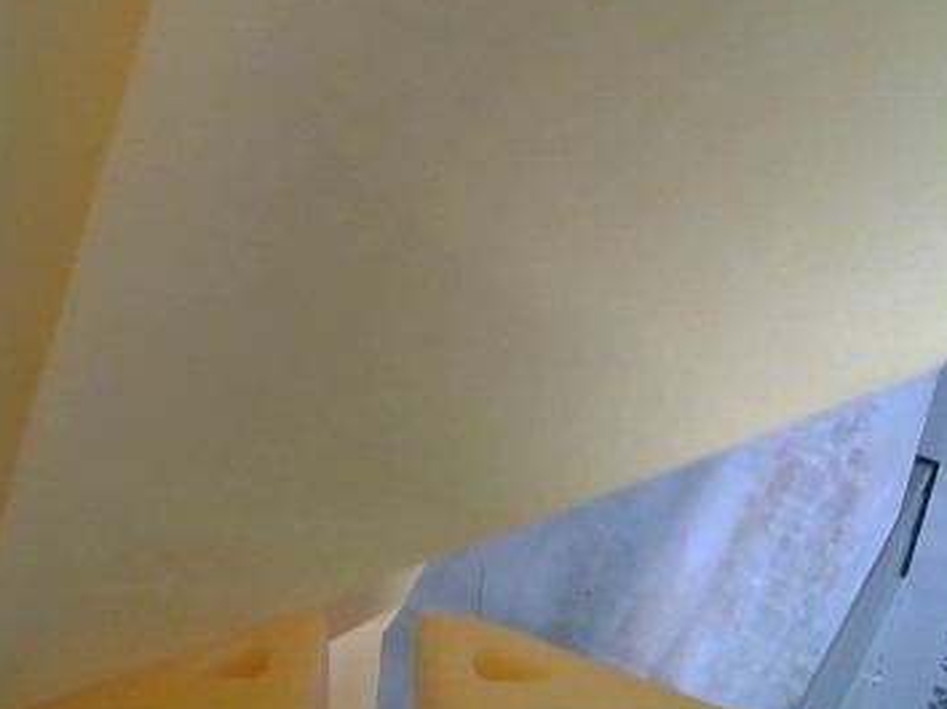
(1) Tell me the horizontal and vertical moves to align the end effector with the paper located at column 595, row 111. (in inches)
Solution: right by 0.6 inches / up by 2.0 inches
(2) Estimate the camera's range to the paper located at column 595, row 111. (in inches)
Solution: 2.8 inches
